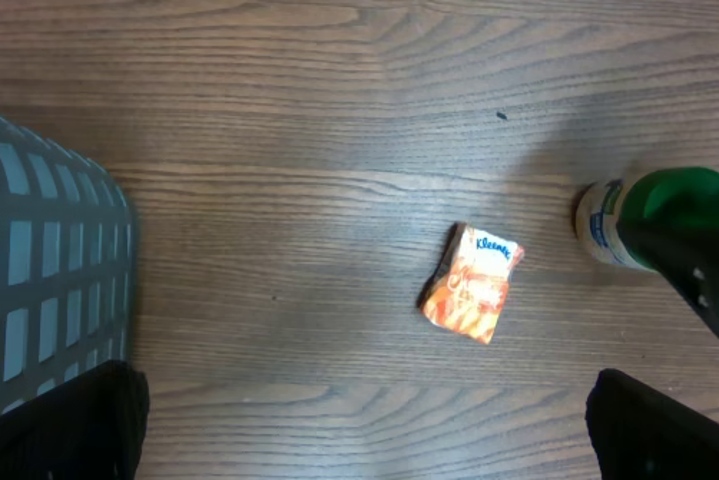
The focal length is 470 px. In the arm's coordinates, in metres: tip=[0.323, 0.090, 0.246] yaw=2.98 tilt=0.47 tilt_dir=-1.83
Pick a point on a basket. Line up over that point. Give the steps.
Basket: pixel (3, 252)
Spot straight below the gripper: (345, 273)
Error right in the image ≈ -0.127 m
Error up in the image ≈ 0.024 m
Image right, in the arm's axes = (cos(yaw), sin(yaw)) = (cos(2.98), sin(2.98)) = (-0.987, 0.161)
Image up, in the arm's axes = (-sin(yaw), cos(yaw)) = (-0.161, -0.987)
Move = error right · image right + error up · image up = -0.127 · (-0.987, 0.161) + 0.024 · (-0.161, -0.987) = (0.121, -0.044) m
Goal = tip + move = (0.323, 0.090) + (0.121, -0.044) = (0.444, 0.046) m
Length of the move = √(0.121² + (-0.044)²) = 0.129 m
Already lined up (within 0.02 m)? 0.129 ≥ 0.02, so no
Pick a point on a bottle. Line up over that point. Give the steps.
Bottle: pixel (672, 201)
Spot straight below the gripper: (345, 273)
Error right in the image ≈ 0.193 m
Error up in the image ≈ 0.052 m
Image right, in the arm's axes = (cos(yaw), sin(yaw)) = (cos(2.98), sin(2.98)) = (-0.987, 0.161)
Image up, in the arm's axes = (-sin(yaw), cos(yaw)) = (-0.161, -0.987)
Move = error right · image right + error up · image up = 0.193 · (-0.987, 0.161) + 0.052 · (-0.161, -0.987) = (-0.199, -0.020) m
Goal = tip + move = (0.323, 0.090) + (-0.199, -0.020) = (0.124, 0.070) m
Length of the move = √((-0.199)² + (-0.020)²) = 0.200 m
Already lined up (within 0.02 m)? 0.200 ≥ 0.02, so no
